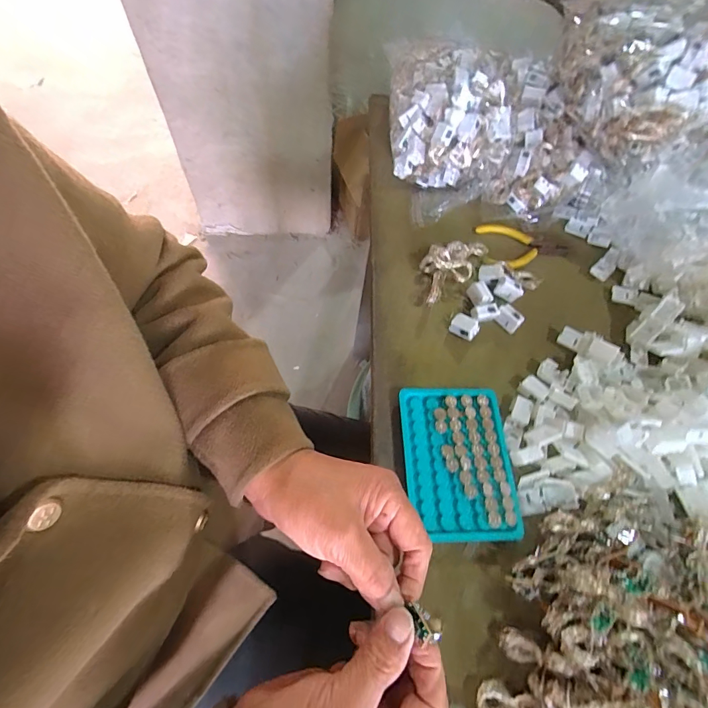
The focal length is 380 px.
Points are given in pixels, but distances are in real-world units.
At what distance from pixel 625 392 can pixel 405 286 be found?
0.236 m

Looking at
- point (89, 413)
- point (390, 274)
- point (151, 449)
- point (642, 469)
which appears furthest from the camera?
point (390, 274)

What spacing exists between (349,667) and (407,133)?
49.9cm

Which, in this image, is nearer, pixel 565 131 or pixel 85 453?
pixel 85 453

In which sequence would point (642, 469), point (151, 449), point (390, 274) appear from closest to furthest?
point (151, 449), point (642, 469), point (390, 274)

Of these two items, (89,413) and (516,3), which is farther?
(516,3)

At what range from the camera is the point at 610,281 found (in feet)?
1.469

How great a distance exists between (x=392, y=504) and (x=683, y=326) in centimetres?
36.3

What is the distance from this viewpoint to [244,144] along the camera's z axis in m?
1.044

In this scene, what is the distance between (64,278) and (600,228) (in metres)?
0.538

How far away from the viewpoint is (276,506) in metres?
0.224

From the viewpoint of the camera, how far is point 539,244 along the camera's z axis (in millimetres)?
461

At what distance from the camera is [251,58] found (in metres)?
0.838

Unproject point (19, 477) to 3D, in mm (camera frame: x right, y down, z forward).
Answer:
(-160, 59, 181)

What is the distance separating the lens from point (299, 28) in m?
0.782

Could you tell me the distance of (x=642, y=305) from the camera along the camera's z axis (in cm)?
43.1

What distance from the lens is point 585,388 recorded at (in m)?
0.363

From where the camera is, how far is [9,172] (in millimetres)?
160

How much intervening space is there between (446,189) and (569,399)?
0.289 m

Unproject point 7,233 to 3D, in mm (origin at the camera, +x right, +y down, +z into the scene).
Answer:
(-149, -52, 162)

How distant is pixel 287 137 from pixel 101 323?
3.299 feet

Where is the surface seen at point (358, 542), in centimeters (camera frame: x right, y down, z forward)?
(0.3, 10.7, 21.4)
